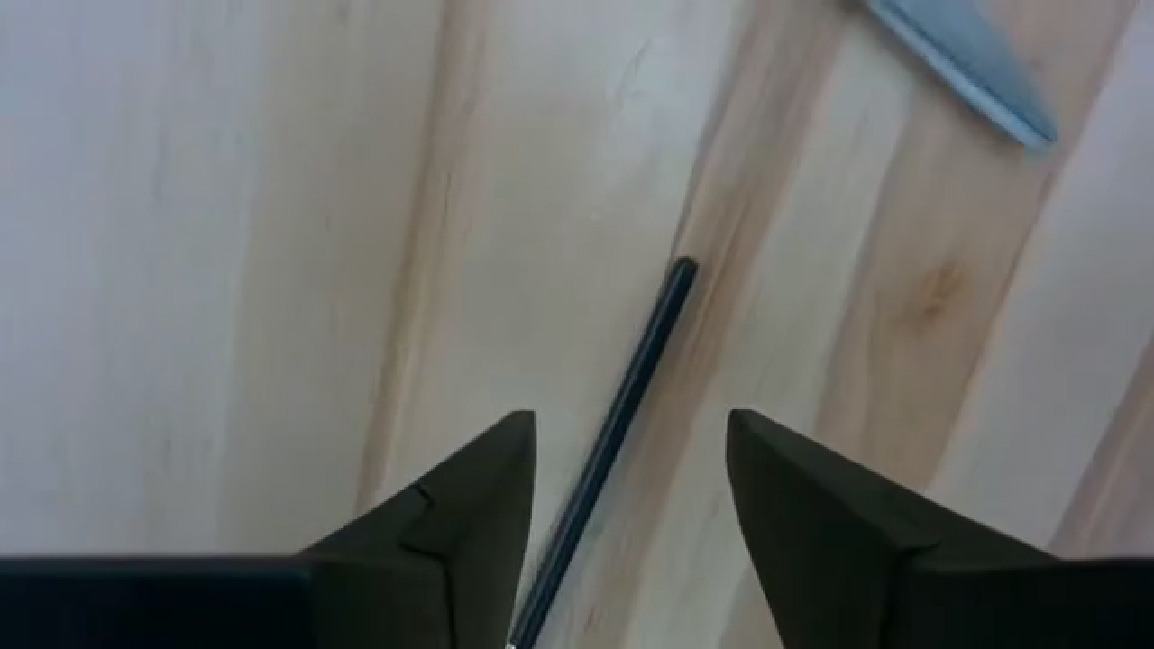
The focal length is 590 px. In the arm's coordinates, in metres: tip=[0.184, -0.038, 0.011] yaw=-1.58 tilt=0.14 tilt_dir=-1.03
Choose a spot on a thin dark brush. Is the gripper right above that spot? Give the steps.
Thin dark brush: pixel (622, 424)
Where the gripper would land: (616, 391)
Offset right in the image ~ 0.002 m
Offset up in the image ~ -0.008 m
Image right, in the arm's axes = (cos(yaw), sin(yaw)) = (cos(-1.58), sin(-1.58)) = (-0.009, -1.000)
Image up, in the arm's axes = (-sin(yaw), cos(yaw)) = (1.000, -0.009)
Move = offset right * image right + offset up * image up = 0.002 * (-0.009, -1.000) + (-0.008) * (1.000, -0.009) = (-0.008, -0.002) m
Goal = tip + move = (0.184, -0.038) + (-0.008, -0.002) = (0.176, -0.040) m
Length of the move = sqrt((-0.008)**2 + (-0.002)**2) = 0.008 m
Lined up (within 0.02 m)? 0.008 < 0.02, so yes
